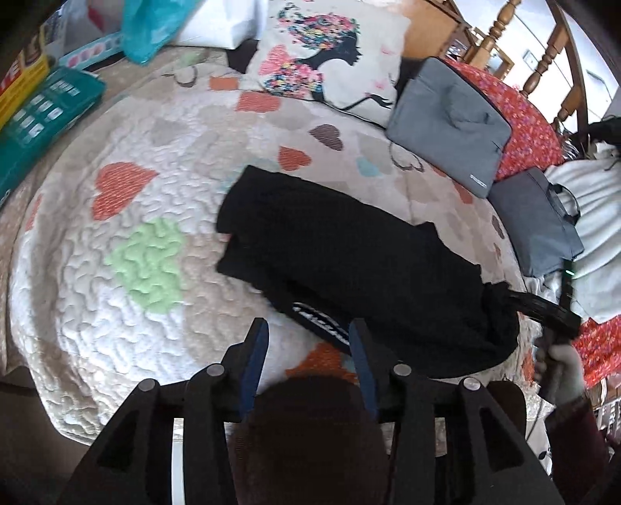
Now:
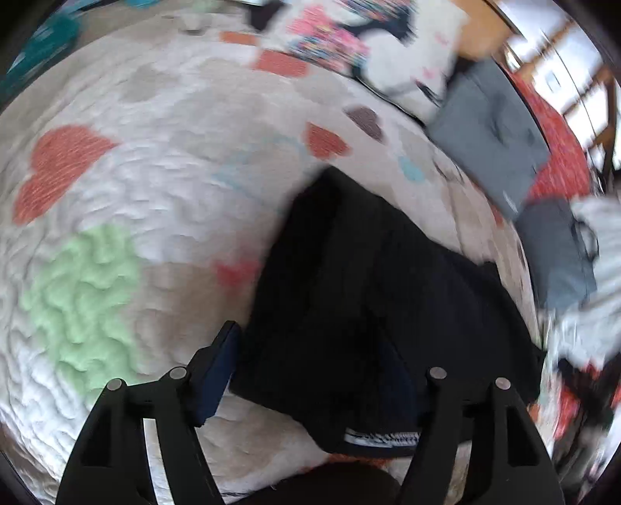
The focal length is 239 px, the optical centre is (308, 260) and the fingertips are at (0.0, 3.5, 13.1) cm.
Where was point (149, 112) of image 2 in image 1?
[173, 152]
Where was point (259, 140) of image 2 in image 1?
[246, 164]
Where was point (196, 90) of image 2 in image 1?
[201, 134]
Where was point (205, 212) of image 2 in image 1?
[217, 208]
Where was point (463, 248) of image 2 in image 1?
[413, 220]
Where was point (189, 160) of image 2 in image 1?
[204, 180]
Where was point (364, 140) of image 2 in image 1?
[325, 151]
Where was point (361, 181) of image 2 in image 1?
[319, 181]
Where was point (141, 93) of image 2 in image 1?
[164, 139]
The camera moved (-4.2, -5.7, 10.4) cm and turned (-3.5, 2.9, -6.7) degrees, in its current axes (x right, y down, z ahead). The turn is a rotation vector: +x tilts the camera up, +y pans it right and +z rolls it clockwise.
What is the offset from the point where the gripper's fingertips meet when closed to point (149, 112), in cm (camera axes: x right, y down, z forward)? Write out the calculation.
Same point in image 1: (173, 152)
Lens distortion: too large to triangulate
Depth by eye ≈ 14.3 cm
Right of the camera ≈ -13.9 cm
Down from the camera ≈ -13.0 cm
Offset = (right, down, depth) − fingertips = (-13.9, -13.0, 14.3) − (0.0, 3.5, 13.1) = (-13.9, -16.5, 1.2) cm
Would closing now pinch that exact spot? no
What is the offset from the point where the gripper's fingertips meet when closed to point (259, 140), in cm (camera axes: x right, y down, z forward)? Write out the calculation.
Same point in image 1: (246, 164)
Lens distortion: too large to triangulate
Depth by eye ≈ 19.5 cm
Right of the camera ≈ -4.5 cm
Down from the camera ≈ -10.9 cm
Offset = (right, down, depth) − fingertips = (-4.5, -10.9, 19.5) − (0.0, 3.5, 13.1) = (-4.5, -14.4, 6.4) cm
Would closing now pinch that exact spot? no
